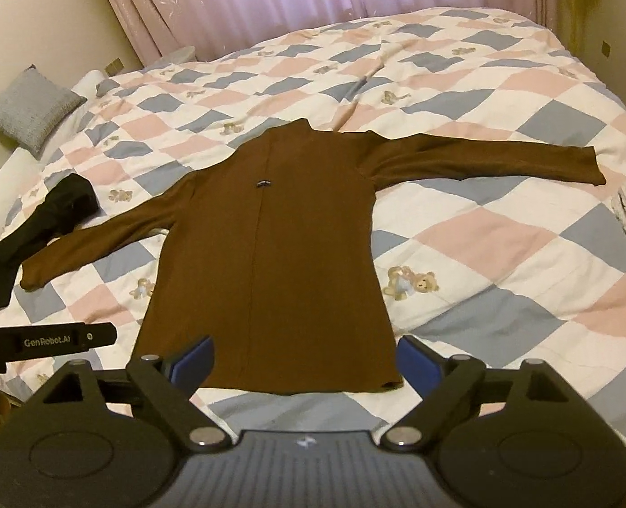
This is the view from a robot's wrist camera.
Which one is less deep in the scene, the point at 75,117 or the point at 188,127?
the point at 188,127

Tell me which of the point at 180,207 and the point at 240,338 is more distant from the lens.
the point at 180,207

Please estimate how far the point at 394,197 lies from the point at 188,127. Roughly is fine.
Roughly 700 mm.

From where this photo was taken, how far away is the point at 394,197? Roughly is fine.
546 mm.

Tell me which of the point at 287,254 and the point at 422,269 sits nearer to the lens.
The closer one is the point at 422,269.

what is distance between the point at 75,117 and the point at 287,254
Roughly is fine.
Just about 1370 mm.

